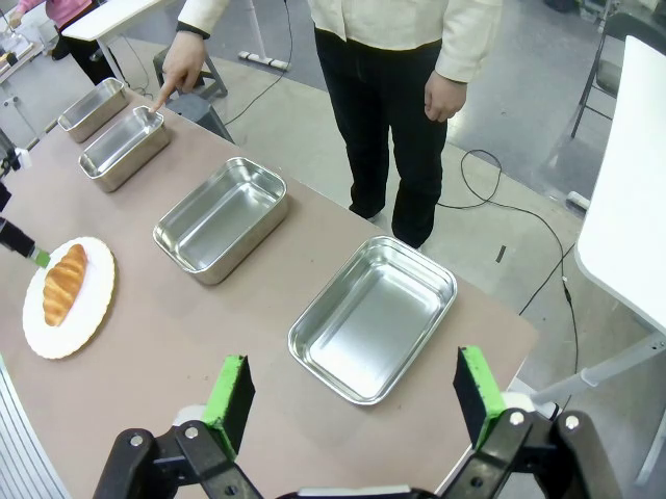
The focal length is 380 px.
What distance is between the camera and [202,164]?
0.64 meters

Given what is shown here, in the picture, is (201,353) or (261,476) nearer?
(261,476)

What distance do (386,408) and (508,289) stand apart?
1162 millimetres

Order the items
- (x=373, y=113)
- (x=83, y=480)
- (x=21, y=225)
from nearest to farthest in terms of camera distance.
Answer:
(x=83, y=480) → (x=21, y=225) → (x=373, y=113)

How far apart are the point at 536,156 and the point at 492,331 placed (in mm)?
1645

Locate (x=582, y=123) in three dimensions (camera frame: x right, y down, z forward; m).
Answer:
(1.484, -0.799, 1.803)

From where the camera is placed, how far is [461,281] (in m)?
0.48

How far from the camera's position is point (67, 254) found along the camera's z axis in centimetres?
52.9

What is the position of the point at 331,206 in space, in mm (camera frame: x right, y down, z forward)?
(-4, -75, 555)

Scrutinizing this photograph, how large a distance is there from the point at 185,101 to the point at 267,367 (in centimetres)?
150.9

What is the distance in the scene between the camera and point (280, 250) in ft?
1.73

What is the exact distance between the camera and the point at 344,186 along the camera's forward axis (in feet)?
5.78

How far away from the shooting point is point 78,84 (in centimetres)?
258.8

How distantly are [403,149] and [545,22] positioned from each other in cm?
282.5

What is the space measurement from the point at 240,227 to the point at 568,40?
127.18 inches

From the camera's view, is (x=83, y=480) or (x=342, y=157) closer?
(x=83, y=480)

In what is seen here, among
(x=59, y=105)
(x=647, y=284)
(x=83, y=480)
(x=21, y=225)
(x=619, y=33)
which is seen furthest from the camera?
(x=59, y=105)

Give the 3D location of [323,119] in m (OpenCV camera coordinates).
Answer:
(-0.061, -0.781, 2.035)

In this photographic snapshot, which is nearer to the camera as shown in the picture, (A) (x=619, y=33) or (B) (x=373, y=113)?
(B) (x=373, y=113)

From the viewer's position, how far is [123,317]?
49.7 centimetres

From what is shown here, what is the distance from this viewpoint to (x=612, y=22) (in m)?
1.27

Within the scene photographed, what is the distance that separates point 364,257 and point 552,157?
1.73m

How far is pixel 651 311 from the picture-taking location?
416mm
